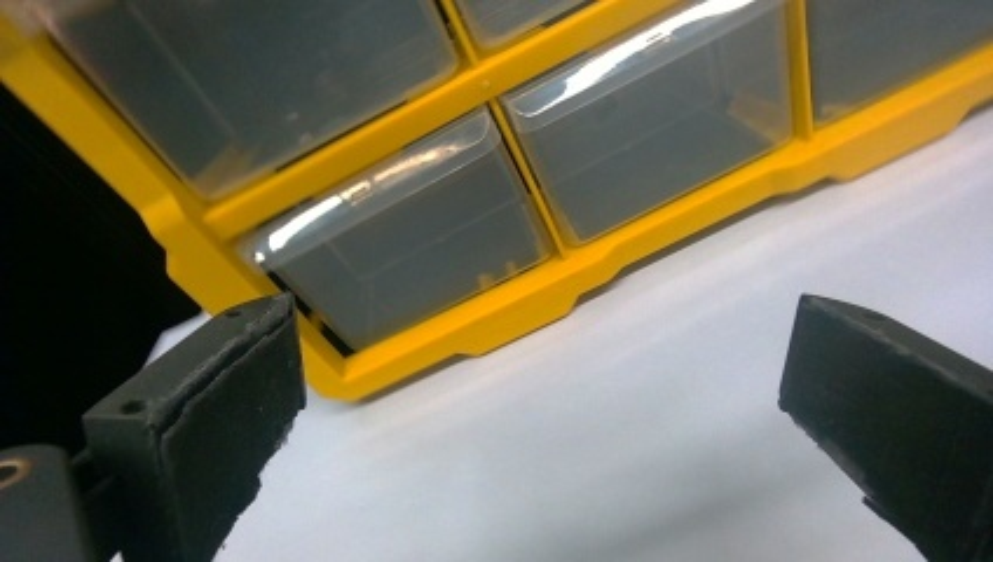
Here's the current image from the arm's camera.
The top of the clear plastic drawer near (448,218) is 0.102 meters above the table.
